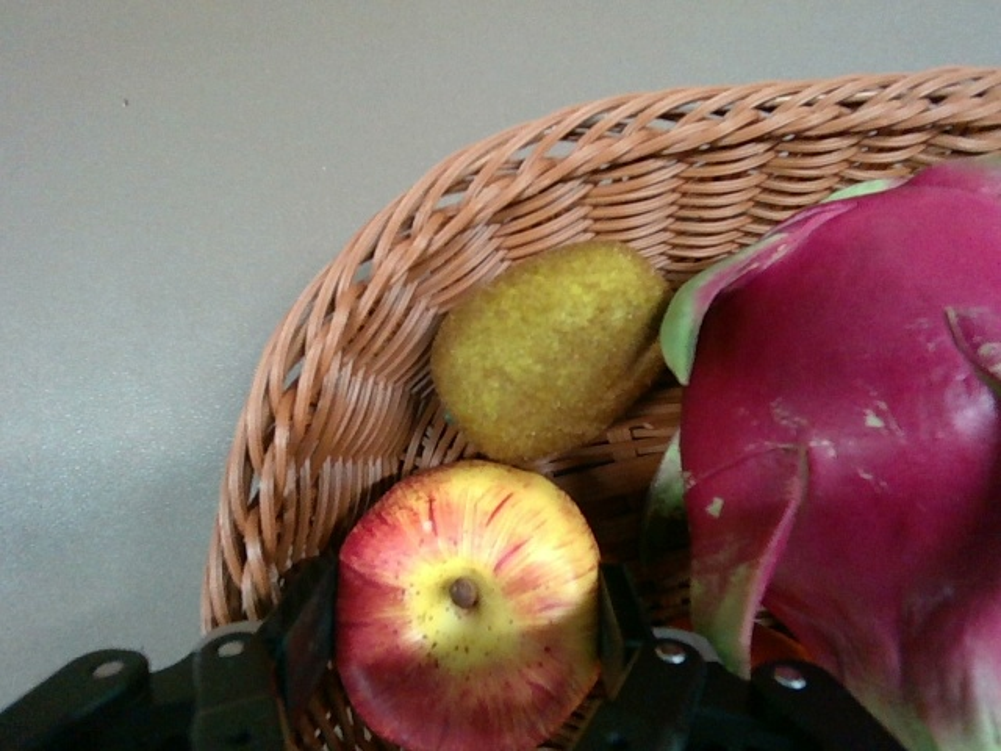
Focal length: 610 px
Can I get the width of the yellow-brown fruit at (x=540, y=346) (centimetres)? Round it. Digits only. 6
What's the distance from my viewpoint to the yellow-brown fruit at (x=540, y=346) (centimetres)? Round it. Digits only. 15
How far from the camera would you say the apple at (x=470, y=656) is (centimetres)? Round it. Digits only. 13
